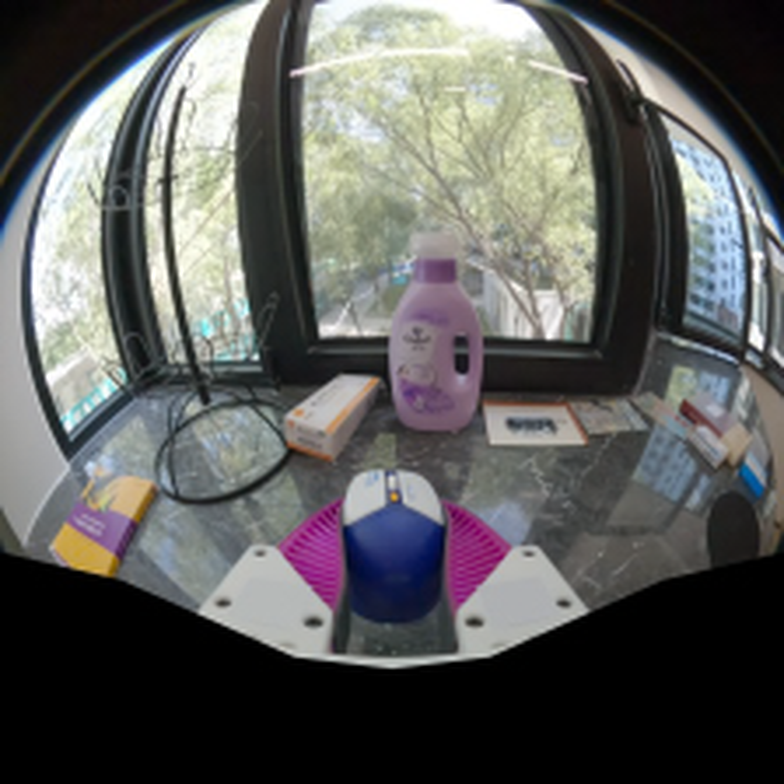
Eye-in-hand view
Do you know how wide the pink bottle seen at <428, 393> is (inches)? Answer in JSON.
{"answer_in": 4.5}

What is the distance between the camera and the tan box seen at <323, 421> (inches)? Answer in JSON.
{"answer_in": 15.3}

